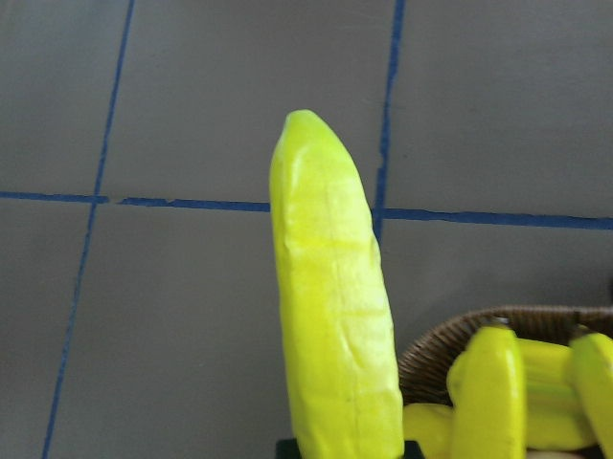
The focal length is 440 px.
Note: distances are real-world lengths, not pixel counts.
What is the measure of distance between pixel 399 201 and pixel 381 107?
0.332 ft

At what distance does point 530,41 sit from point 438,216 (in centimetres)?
17.9

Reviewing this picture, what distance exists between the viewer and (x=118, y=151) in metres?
0.60

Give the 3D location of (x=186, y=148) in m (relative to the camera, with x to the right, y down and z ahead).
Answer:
(-0.151, -0.099, 0.552)

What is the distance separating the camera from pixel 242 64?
537mm

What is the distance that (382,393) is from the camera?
122 millimetres

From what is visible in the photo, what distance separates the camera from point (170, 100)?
577 millimetres

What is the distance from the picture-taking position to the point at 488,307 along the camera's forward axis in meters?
0.38

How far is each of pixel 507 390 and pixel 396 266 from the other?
0.17 m

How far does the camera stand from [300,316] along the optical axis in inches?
4.97

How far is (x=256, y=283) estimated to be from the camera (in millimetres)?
476

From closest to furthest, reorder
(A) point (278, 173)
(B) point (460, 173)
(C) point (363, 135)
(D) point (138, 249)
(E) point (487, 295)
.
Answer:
(A) point (278, 173), (E) point (487, 295), (B) point (460, 173), (C) point (363, 135), (D) point (138, 249)

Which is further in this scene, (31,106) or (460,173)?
(31,106)

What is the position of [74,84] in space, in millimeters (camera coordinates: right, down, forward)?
(-352, -217, 667)

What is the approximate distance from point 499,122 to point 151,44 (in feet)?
1.54

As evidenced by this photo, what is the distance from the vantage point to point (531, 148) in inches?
15.18

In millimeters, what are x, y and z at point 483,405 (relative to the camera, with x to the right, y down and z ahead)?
(107, 108, 269)

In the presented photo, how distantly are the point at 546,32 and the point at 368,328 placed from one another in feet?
1.29

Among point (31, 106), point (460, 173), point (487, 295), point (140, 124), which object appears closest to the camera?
point (487, 295)

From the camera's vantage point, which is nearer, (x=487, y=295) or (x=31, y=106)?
(x=487, y=295)

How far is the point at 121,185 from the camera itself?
1.928ft

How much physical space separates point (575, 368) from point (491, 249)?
0.428 feet
